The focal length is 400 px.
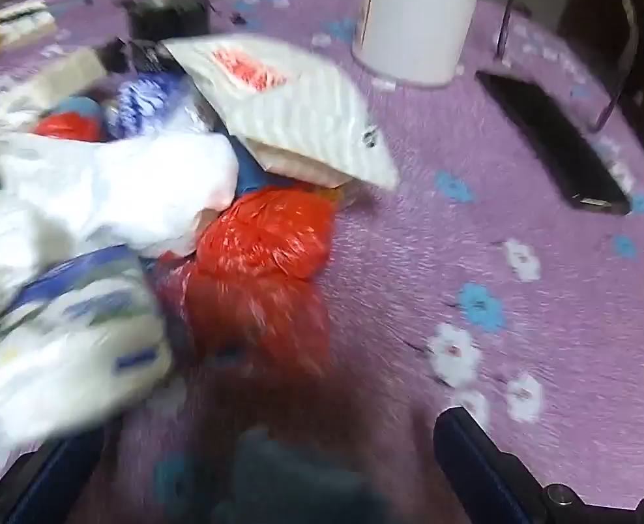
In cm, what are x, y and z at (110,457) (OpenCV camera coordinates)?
(-6.9, 6.4, 10.7)

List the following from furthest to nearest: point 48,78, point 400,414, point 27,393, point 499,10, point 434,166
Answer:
point 499,10, point 434,166, point 48,78, point 400,414, point 27,393

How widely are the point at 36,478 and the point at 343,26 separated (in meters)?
0.402

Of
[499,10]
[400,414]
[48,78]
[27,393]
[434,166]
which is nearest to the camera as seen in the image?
[27,393]

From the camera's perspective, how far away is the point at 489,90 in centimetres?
29.6

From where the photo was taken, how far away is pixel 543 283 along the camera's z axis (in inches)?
7.14

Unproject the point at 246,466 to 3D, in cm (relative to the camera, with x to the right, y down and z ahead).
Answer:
(-2.2, 6.5, 11.3)

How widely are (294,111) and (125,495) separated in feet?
0.461

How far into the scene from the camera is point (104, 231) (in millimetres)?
135

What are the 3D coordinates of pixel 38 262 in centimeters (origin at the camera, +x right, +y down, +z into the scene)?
(-9.0, -0.1, 10.6)

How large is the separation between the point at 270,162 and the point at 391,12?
7.40 inches

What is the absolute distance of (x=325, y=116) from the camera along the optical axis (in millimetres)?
139

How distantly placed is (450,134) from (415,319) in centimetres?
14.5

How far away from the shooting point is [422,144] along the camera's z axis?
0.231m

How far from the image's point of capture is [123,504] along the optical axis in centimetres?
9.9

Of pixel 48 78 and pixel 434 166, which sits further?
pixel 434 166

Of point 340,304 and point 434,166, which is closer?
point 340,304

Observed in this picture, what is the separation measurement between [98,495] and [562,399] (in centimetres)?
18.4

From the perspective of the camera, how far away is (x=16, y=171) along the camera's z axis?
12.8cm

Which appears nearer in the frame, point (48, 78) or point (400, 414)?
point (400, 414)

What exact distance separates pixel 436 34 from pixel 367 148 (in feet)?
0.537

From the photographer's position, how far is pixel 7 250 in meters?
0.100

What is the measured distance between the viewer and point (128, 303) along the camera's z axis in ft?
0.347
